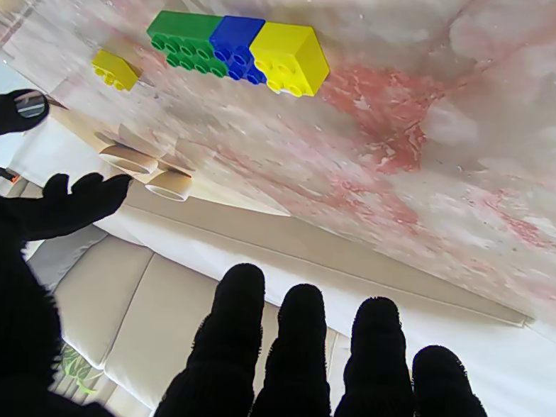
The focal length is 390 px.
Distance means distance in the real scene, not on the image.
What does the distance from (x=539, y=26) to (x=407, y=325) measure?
16.87 inches

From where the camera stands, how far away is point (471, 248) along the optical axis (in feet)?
1.18

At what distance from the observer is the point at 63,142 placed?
100.7cm

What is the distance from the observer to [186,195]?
0.75m

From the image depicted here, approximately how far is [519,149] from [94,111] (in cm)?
65.9

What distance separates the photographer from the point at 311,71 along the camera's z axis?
0.21m

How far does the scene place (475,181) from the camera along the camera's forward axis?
25.8cm

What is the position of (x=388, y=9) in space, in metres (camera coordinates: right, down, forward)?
(0.047, -0.084, 0.170)

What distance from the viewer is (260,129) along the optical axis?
1.173 feet

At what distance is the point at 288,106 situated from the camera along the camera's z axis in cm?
29.1

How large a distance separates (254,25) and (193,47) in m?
0.05

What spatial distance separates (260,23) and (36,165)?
99.6 centimetres

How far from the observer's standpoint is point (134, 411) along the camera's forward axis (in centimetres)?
57.6

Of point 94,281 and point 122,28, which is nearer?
point 122,28

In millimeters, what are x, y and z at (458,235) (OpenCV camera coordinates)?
(160, 24, 348)

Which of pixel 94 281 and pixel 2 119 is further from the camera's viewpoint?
pixel 94 281

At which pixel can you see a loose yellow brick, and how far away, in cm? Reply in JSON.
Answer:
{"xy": [114, 69], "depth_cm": 38.5}

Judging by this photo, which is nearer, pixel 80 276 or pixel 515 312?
pixel 515 312
